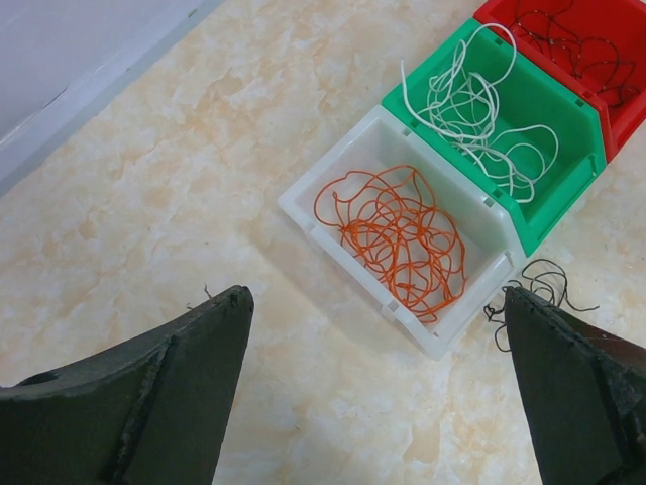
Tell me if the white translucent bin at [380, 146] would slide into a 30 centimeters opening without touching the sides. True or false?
True.
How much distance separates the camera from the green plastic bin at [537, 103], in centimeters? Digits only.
39.6
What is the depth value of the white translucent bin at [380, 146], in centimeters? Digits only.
39.2
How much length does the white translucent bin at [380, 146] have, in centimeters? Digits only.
18.2
